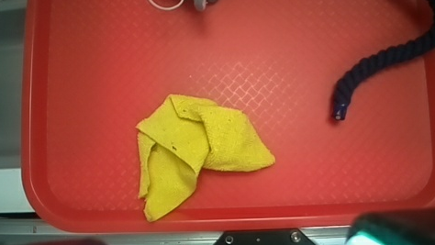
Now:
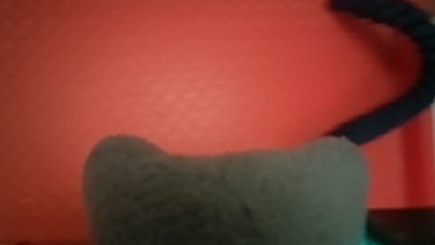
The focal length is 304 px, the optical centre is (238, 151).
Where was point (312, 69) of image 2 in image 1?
[360, 18]
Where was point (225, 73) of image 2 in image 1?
[306, 18]
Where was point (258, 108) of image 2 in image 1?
[325, 39]
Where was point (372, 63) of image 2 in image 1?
[402, 17]
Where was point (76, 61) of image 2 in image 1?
[223, 7]
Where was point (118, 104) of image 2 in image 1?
[244, 30]
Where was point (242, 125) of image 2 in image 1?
[315, 48]
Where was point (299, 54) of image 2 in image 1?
[352, 9]
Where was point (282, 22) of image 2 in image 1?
out of view
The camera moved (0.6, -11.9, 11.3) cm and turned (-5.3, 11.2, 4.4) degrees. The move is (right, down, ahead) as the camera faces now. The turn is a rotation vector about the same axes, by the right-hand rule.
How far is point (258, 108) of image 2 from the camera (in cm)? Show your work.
In image 1: (325, 39)
Lens distortion: small
Corrected for the turn = (325, 39) rotated by (5.3, -11.2, -4.4) degrees = (256, 6)
Disparity in y = 6 - 108 = -102 px
Pixels from centre = 6 - 151 = -145 px
Depth = (focal length * move down - pixels from centre * move ahead) / disparity = (304 * (-11.9) - (-145) * 11.3) / (-102) = (-3617.6 - (-1638.5)) / (-102) = -1979.1 / (-102) = 19.4 cm
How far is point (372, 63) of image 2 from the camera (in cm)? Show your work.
In image 1: (402, 17)
Lens distortion: too large to triangulate
Estimated depth ≈ 20.4 cm
